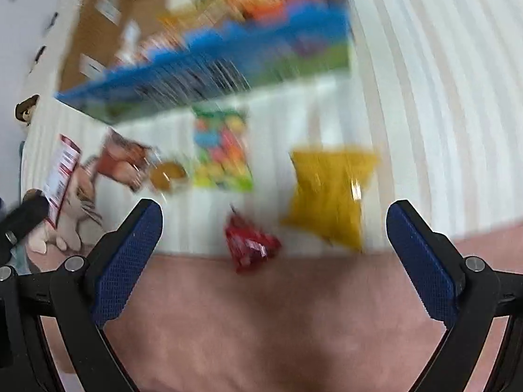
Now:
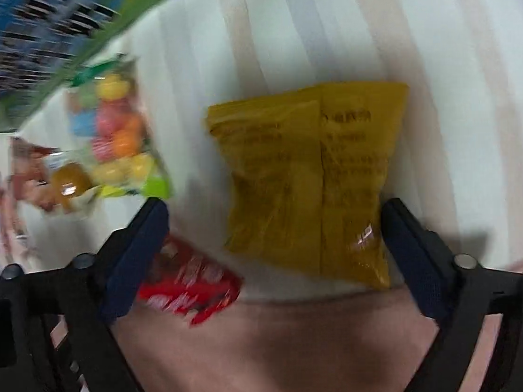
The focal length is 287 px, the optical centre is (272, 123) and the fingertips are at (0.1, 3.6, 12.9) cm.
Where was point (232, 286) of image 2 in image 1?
[275, 246]
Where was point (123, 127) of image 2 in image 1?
[234, 148]
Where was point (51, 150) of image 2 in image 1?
[148, 147]
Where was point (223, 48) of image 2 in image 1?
[303, 127]
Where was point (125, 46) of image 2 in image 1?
[243, 107]
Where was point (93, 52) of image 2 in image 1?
[216, 101]
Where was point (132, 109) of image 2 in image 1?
[241, 141]
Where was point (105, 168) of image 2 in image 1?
[213, 167]
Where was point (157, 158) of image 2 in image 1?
[249, 170]
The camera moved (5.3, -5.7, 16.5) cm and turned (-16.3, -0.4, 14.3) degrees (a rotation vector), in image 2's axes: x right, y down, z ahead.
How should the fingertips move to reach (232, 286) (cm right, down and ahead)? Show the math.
In image 1: (275, 246)
Lens distortion: noticeable, but triangulation still works here
Corrected for the turn = (275, 246) rotated by (16.3, 0.4, -14.3) degrees = (295, 154)
Parallax in y = 154 - 286 = -132 px
Pixels from centre = 154 - 123 = 31 px
Depth = (focal length · move down - pixels from centre · move ahead) / parallax = (287 · (-5.7) - 31 · 16.5) / (-132) = (-1635.9 - 511.5) / (-132) = -2147.4 / (-132) = 16.3 cm
Right of the camera ≈ -2.6 cm
Down from the camera ≈ 10.6 cm
From the fingertips = (right, down, depth) - fingertips = (-2.6, 10.6, 16.3) - (0.1, 3.6, 12.9) = (-2.7, 7.0, 3.4) cm
Would closing now pinch that exact spot? no
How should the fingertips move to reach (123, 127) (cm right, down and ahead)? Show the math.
In image 1: (234, 148)
Lens distortion: too large to triangulate
Depth by eye ≈ 16.6 cm
Right of the camera ≈ -9.6 cm
Down from the camera ≈ 0.3 cm
From the fingertips = (right, down, depth) - fingertips = (-9.6, 0.3, 16.6) - (0.1, 3.6, 12.9) = (-9.7, -3.3, 3.7) cm
Would closing now pinch that exact spot? no
